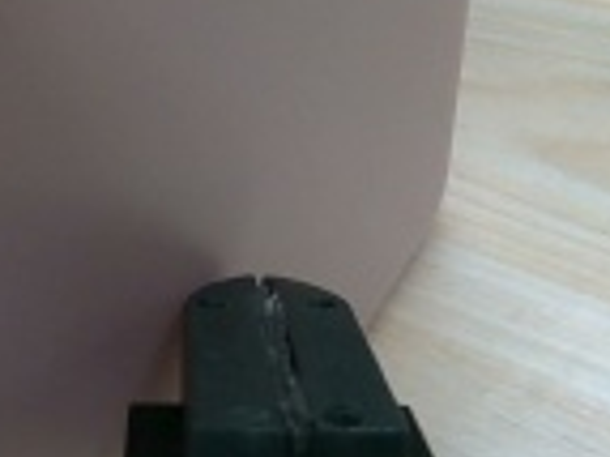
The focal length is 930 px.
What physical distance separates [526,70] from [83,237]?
0.16 m

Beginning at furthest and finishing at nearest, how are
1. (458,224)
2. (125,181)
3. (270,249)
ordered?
(458,224)
(270,249)
(125,181)

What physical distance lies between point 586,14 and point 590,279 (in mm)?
78

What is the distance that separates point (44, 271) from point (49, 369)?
0.01m

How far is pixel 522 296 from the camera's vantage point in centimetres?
18.2

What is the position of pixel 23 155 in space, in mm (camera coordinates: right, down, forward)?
(-22, -6, 72)

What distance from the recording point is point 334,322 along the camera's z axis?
9.7cm

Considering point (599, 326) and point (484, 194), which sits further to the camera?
point (484, 194)

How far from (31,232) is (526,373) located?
0.12 metres

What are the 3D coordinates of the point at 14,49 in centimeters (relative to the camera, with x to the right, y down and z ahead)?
(-2.2, -1.3, 6.8)

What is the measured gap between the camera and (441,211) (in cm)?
19.7

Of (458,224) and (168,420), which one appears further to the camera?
(458,224)

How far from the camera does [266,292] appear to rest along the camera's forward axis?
0.361 ft

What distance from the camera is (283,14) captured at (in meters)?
0.10

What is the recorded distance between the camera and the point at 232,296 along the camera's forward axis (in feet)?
0.34

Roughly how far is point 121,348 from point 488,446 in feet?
0.29

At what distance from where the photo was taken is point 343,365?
8.8 centimetres

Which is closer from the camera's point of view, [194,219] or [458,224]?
[194,219]

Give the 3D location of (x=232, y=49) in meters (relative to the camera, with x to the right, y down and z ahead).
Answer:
(-0.007, -0.017, 0.090)

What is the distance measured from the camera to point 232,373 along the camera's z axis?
0.281ft

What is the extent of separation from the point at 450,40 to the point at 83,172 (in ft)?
0.32

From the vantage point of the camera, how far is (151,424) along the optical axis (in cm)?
8.7

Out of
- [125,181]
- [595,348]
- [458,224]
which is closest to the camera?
[125,181]
